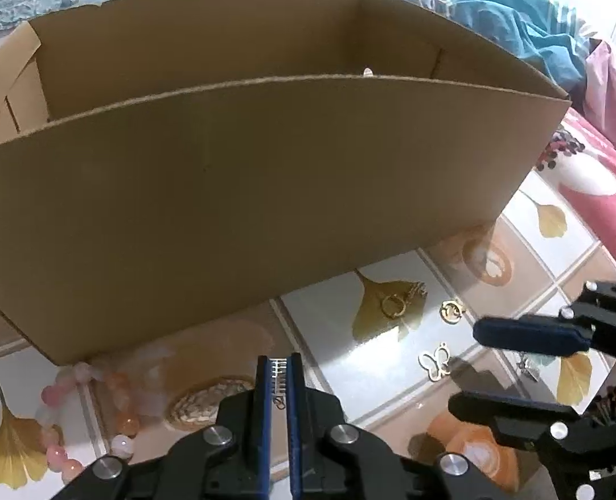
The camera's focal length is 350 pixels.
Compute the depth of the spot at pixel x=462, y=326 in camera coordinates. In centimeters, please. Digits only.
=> 18
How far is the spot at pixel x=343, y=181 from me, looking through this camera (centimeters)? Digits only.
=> 12
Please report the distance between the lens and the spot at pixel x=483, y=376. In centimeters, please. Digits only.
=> 16
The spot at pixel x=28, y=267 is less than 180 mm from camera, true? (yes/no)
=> Yes.
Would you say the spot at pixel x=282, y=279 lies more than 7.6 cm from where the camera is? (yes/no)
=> Yes.
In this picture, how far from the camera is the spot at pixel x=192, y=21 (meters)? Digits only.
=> 0.23
